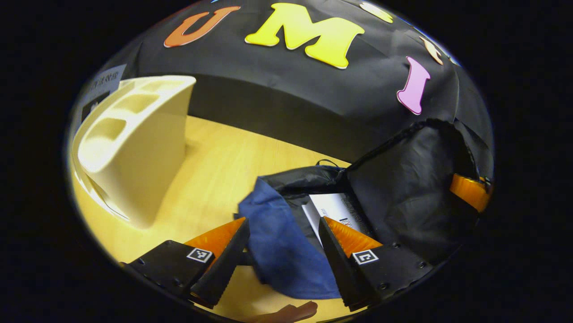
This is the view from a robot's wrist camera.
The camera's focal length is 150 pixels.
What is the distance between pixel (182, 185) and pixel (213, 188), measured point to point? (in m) approximately 0.059 metres
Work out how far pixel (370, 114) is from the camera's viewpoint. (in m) approximately 0.383 metres
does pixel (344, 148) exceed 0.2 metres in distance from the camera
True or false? true
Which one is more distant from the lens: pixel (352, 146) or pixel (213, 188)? pixel (352, 146)
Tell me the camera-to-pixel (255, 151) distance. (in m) approximately 0.376 metres
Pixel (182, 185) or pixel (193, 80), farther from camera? pixel (182, 185)
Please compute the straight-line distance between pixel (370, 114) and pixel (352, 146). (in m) approximately 0.149 metres
